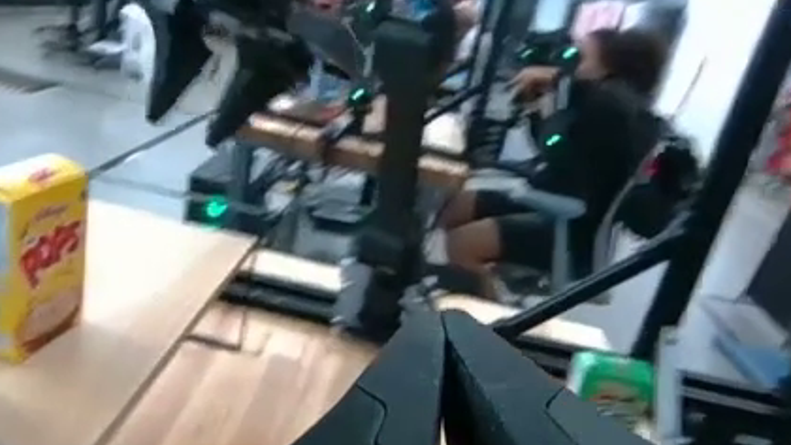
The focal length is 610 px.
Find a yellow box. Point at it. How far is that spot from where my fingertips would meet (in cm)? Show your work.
Where the fingertips would meet: pixel (446, 340), depth ~ 11.0 cm
Yellow box: pixel (23, 200), depth ~ 37.9 cm
Forward = object depth - fingertip depth = 37.9 - 11.0 = 26.9 cm
Right of the fingertips ~ -24.0 cm
Down from the fingertips ~ -3.9 cm
Total distance = sqrt(forward**2 + right**2 + down**2) = sqrt(26.9**2 + (-24.0)**2 + (-3.9)**2) = 36.3 cm
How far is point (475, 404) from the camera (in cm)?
7.8
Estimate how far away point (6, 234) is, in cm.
37.5
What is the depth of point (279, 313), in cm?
83.5
